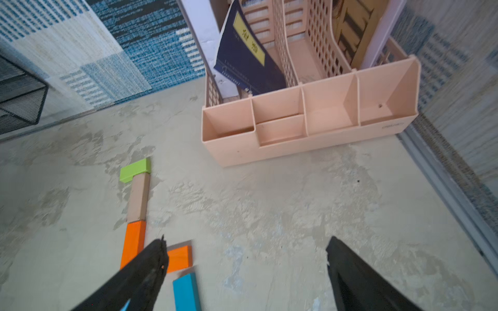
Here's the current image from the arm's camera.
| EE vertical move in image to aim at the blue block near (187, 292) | Down. |
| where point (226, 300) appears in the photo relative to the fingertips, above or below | Below. |
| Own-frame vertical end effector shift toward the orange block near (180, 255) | Down. |
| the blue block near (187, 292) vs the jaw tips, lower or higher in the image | Lower. |
